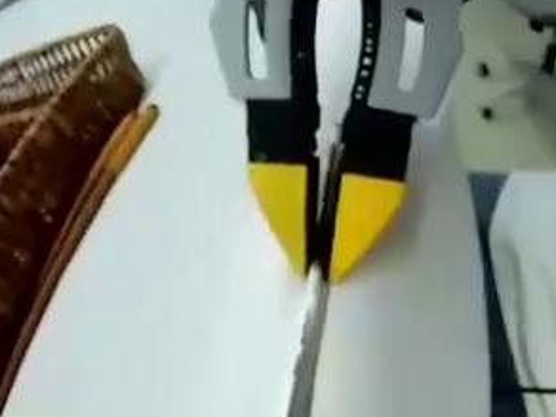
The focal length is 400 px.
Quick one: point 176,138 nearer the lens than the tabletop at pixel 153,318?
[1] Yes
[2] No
2
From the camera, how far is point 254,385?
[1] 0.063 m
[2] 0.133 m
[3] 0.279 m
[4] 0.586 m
2
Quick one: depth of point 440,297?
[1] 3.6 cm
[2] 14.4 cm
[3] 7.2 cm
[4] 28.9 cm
2
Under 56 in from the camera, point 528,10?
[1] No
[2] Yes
2
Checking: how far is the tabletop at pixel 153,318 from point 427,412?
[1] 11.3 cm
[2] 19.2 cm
1
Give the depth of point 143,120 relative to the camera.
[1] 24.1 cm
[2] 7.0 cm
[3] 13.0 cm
1
